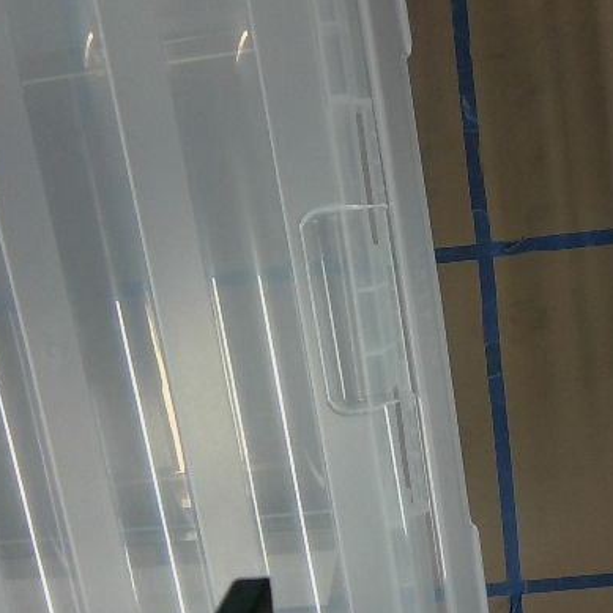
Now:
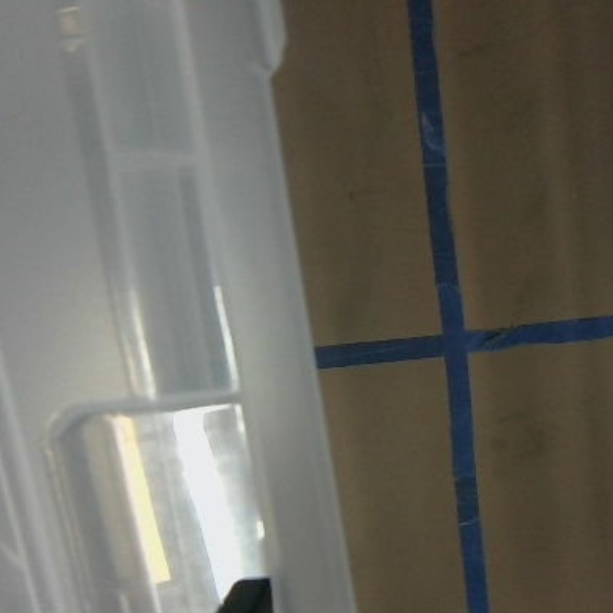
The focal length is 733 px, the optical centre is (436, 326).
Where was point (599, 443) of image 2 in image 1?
[583, 320]
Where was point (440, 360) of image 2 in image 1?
[475, 261]
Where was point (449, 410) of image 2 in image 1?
[481, 297]
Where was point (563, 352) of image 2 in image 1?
[557, 256]
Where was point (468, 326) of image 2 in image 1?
[494, 239]
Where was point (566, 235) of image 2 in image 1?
[558, 176]
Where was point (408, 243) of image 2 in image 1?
[454, 183]
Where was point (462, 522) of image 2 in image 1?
[490, 376]
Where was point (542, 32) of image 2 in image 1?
[541, 43]
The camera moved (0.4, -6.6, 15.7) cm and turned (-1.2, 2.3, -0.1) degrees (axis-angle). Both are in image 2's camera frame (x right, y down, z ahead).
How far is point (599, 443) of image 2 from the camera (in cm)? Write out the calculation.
In image 1: (583, 320)
Lens distortion: small
Corrected for the turn = (583, 320) rotated by (1.2, -2.3, 0.1) degrees = (553, 305)
Shift in y = 305 - 443 = -138 px
Pixels from centre = 305 - 326 = -21 px
Depth = (focal length * move down - pixels from centre * move ahead) / shift = (733 * (-6.6) - (-21) * 15.7) / (-138) = (-4837.8 - (-329.7)) / (-138) = -4508.1 / (-138) = 32.7 cm
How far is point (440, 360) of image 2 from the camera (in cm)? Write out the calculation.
In image 1: (475, 261)
Lens distortion: small
Corrected for the turn = (475, 261) rotated by (1.2, -2.3, 0.1) degrees = (446, 246)
Shift in y = 246 - 360 = -114 px
Pixels from centre = 246 - 326 = -80 px
Depth = (focal length * move down - pixels from centre * move ahead) / shift = (733 * (-6.6) - (-80) * 15.7) / (-114) = (-4837.8 - (-1256)) / (-114) = -3581.8 / (-114) = 31.4 cm
